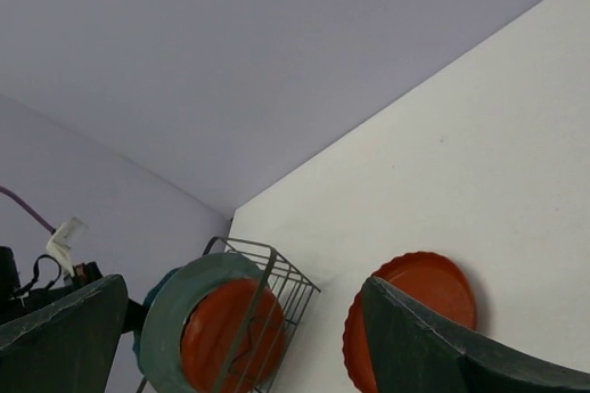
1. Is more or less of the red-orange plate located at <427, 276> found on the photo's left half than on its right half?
less
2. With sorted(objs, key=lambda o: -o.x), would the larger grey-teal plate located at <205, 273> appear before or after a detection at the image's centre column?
after
